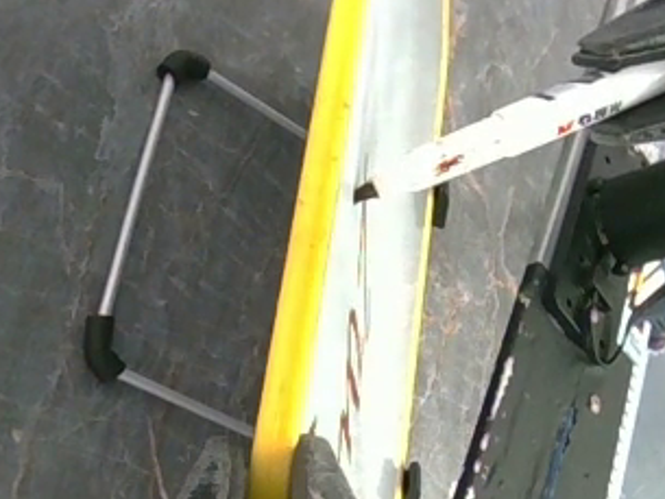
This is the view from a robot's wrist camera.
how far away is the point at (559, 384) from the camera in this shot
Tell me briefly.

Roughly 57.3 cm.

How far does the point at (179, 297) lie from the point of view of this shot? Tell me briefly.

Its depth is about 38.6 cm.

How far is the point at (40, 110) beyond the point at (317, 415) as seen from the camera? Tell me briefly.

Looks like 21.5 cm.

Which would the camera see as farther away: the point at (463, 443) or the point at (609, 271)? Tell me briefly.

That would be the point at (609, 271).

